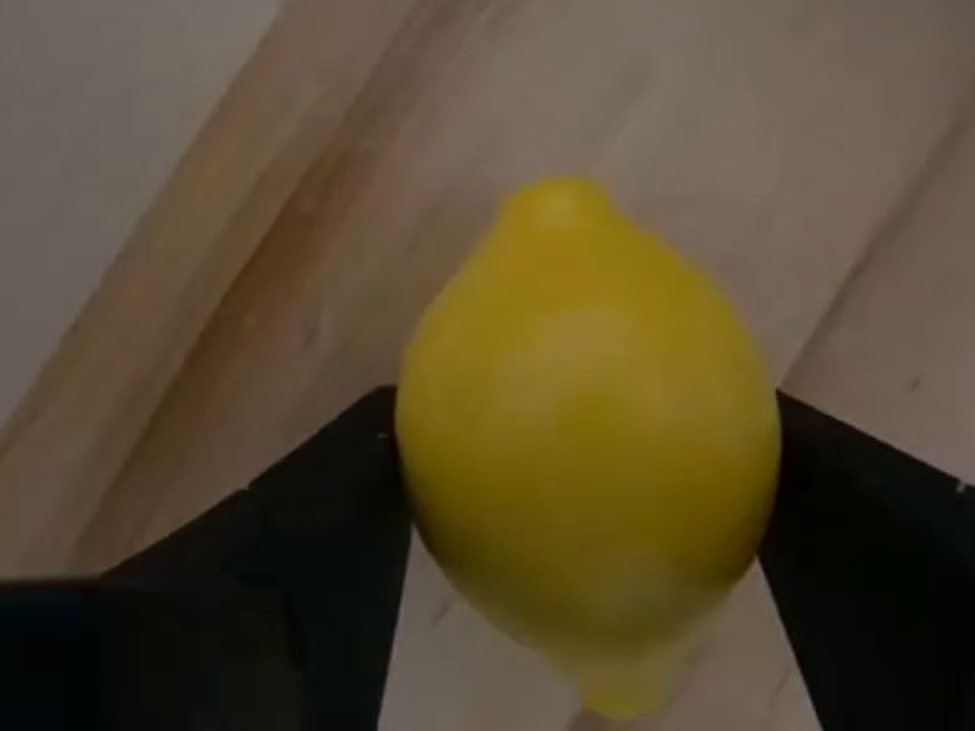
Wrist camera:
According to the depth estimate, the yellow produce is 0.079 metres from the camera.
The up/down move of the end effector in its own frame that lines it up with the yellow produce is 0.016 metres up.
